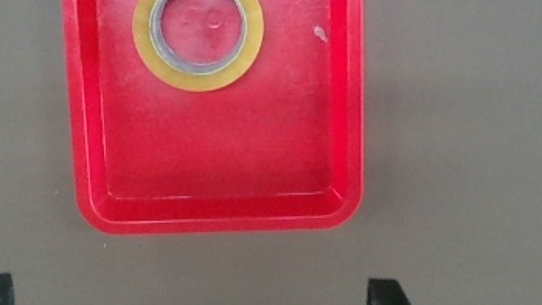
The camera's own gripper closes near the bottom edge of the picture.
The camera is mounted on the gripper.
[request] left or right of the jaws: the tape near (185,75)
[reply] Left
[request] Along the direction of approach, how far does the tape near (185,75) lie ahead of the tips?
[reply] 36.0cm
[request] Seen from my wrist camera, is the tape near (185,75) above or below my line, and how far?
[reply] Up: 1.7cm
